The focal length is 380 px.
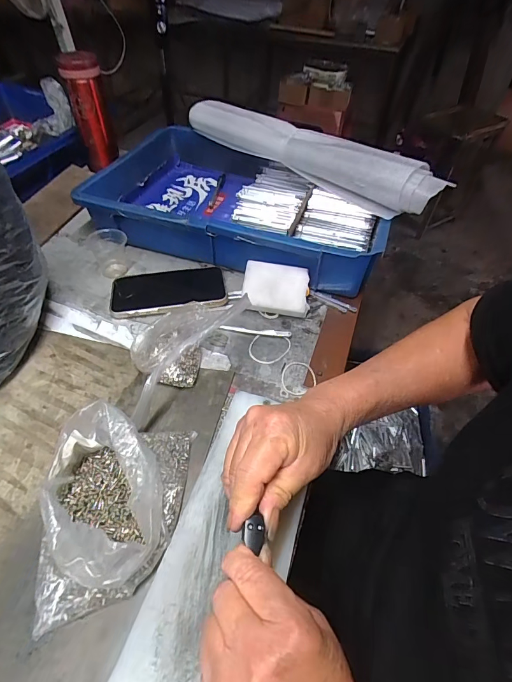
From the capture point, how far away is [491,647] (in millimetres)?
185

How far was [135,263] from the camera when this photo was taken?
53.9 cm

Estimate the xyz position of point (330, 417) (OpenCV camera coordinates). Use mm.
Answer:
(55, 57, 280)

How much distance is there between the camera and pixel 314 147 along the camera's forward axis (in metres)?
0.520

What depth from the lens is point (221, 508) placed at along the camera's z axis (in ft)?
1.036

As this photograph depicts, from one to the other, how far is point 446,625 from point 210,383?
0.274m

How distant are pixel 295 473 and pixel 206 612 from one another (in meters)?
0.122

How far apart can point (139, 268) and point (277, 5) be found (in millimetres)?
1198

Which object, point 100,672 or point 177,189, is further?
point 177,189

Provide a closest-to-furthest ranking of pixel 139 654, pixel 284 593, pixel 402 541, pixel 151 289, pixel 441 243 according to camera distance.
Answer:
pixel 284 593 < pixel 139 654 < pixel 402 541 < pixel 151 289 < pixel 441 243

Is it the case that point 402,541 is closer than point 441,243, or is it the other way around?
point 402,541

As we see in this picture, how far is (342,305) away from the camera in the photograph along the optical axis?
19.17 inches

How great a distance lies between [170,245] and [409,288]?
44.34 inches

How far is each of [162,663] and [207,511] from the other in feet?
0.323

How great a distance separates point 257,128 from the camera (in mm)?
555

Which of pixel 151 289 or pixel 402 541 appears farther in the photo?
pixel 151 289

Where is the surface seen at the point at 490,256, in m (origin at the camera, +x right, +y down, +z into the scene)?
(0.951, -0.342, 1.536)

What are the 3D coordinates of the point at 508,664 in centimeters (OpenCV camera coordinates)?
(11.7, 15.0, 17.5)

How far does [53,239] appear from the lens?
566 millimetres

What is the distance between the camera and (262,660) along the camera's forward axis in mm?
176

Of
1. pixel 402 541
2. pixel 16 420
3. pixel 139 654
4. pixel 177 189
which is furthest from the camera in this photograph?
pixel 177 189

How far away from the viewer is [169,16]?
152.1 cm

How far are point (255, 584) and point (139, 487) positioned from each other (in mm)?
127
